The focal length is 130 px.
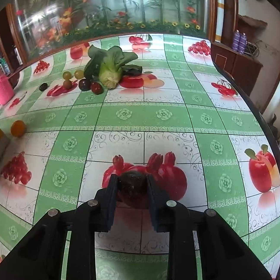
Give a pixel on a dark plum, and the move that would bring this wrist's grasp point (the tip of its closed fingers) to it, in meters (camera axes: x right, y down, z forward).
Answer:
(132, 179), offset (0.002, -0.007, -0.020)

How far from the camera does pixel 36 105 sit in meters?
0.228

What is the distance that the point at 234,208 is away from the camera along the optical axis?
0.344 ft

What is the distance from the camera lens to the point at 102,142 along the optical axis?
16.1cm

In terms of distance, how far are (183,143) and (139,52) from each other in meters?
0.322

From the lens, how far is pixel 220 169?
0.442 ft

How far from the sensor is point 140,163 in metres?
0.143

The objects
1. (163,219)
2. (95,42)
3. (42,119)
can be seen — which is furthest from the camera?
(95,42)

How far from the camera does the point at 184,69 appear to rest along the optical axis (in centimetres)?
29.1

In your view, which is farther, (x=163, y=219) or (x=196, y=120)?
(x=196, y=120)

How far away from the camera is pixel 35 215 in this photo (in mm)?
100

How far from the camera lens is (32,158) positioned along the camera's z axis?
146mm

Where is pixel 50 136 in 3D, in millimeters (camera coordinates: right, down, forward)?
(-136, -6, 169)

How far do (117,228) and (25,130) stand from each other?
0.234m

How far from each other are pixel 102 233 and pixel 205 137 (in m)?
0.166

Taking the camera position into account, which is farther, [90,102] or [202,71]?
[202,71]

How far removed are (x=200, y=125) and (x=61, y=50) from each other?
0.489 m

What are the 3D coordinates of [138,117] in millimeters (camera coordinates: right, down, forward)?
(-2, -31, 185)
